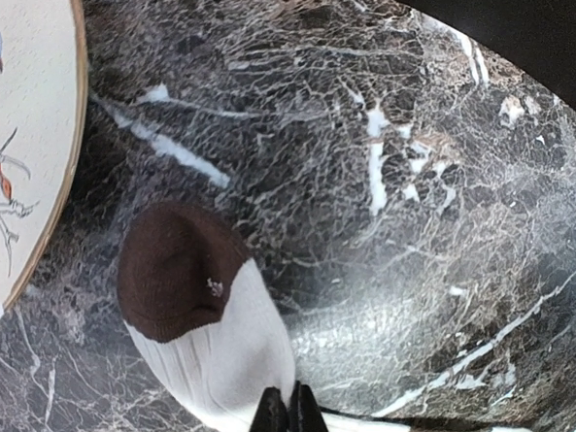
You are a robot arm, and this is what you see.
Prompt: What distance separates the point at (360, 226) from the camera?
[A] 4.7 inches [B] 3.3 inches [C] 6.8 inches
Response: A

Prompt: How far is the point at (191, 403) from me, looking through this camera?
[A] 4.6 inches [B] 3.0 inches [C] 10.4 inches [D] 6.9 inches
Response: A

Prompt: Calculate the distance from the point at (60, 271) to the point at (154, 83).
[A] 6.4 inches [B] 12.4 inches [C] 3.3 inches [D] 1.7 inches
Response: C

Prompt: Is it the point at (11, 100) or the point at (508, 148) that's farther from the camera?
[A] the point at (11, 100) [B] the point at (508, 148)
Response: B

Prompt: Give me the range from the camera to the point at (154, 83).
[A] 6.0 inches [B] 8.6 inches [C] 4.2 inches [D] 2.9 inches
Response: C

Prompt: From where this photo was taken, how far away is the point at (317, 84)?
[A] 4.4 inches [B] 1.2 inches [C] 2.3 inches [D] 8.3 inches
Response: A

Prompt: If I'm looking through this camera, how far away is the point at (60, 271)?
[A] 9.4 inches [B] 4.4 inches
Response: B

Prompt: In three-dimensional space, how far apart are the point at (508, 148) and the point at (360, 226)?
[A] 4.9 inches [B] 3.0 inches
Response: B

